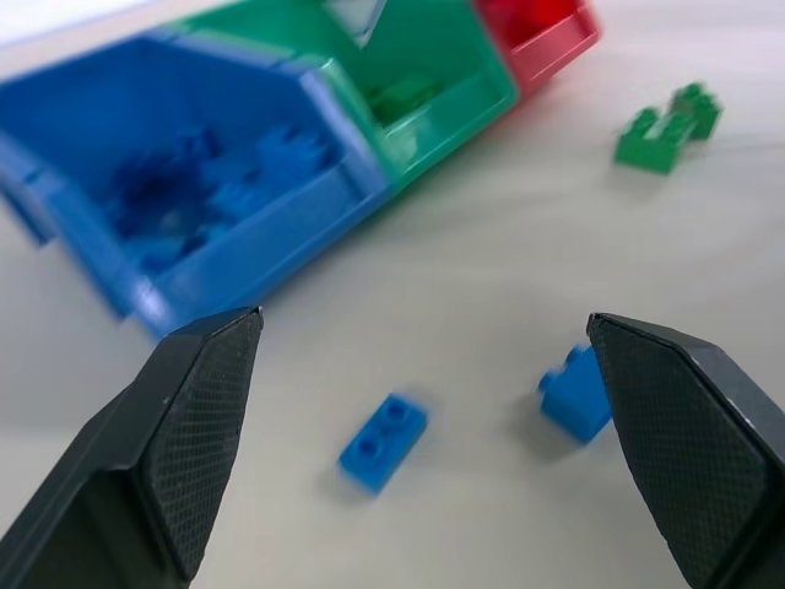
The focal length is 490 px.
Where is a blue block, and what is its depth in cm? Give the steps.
Position in the image: (394, 428)
Opposite edges: (356, 479), (411, 402)
Size in pixels = √((411 − 356)² + (479 − 402)²) = 95 px
Real size ≈ 3.1 cm
Depth = focal length × real size / size in pixels = 490 × 3.1 / 95 = 16.0 cm
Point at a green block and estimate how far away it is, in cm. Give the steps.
Position in the image: (653, 141)
Opposite edges: (624, 131), (684, 146)
Size in pixels = √((684 − 624)² + (146 − 131)²) = 62 px
Real size ≈ 3.2 cm
Depth = focal length × real size / size in pixels = 490 × 3.2 / 62 = 25.3 cm
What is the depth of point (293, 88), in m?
0.220
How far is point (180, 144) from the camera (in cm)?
28.1
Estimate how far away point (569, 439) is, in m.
0.163
